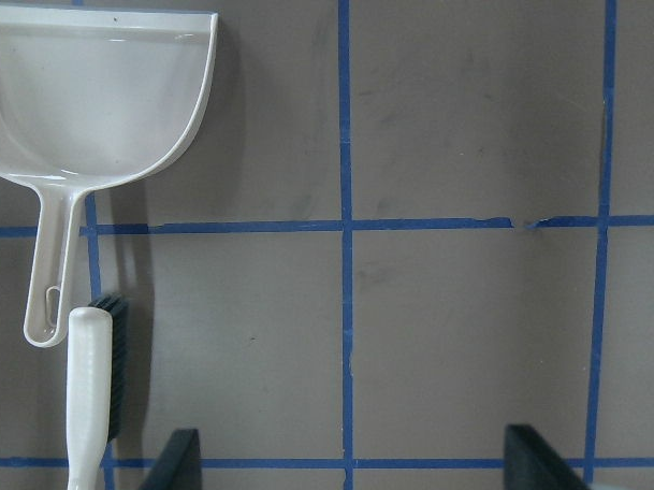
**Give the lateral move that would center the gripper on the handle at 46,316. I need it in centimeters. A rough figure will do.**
Left 24 cm.

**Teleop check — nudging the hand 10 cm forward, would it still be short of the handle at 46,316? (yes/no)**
Yes.

